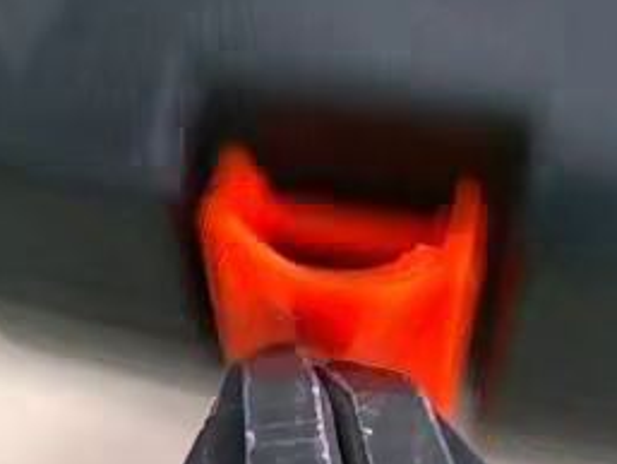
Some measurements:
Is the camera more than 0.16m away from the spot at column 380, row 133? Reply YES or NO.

NO

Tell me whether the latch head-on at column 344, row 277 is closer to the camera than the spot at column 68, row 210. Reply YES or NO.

YES

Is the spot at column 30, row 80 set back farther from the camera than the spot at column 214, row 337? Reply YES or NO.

NO

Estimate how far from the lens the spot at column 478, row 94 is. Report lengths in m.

approx. 0.10m

